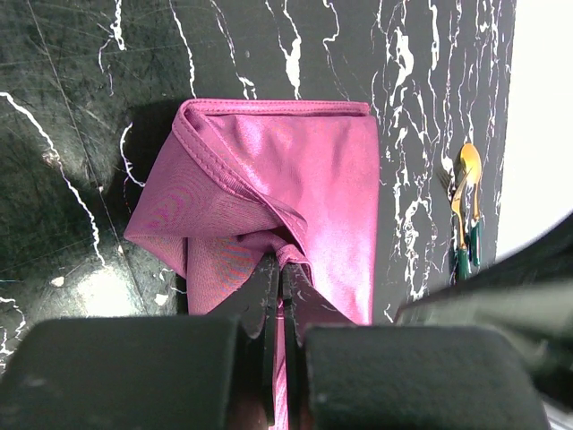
> Is the point at x=547, y=118 more than 30 centimeters from where the picture was taken?
yes
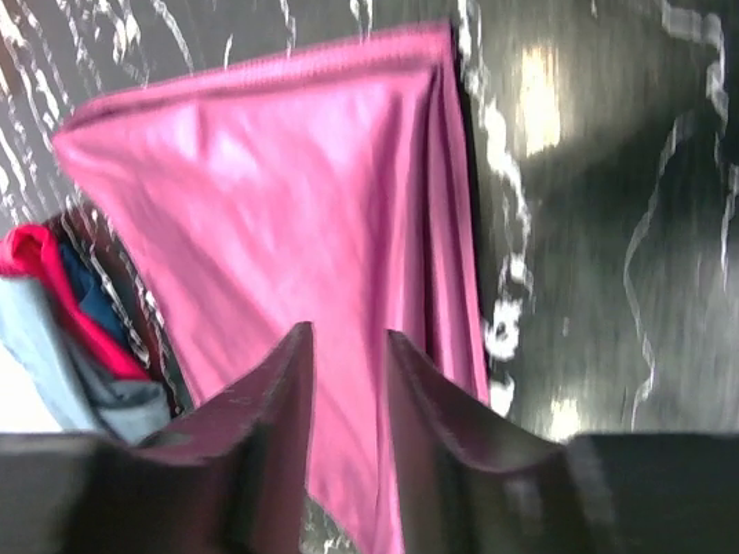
> Is the point at x=266, y=10 more than 8 centimeters from where the picture was taken?
yes
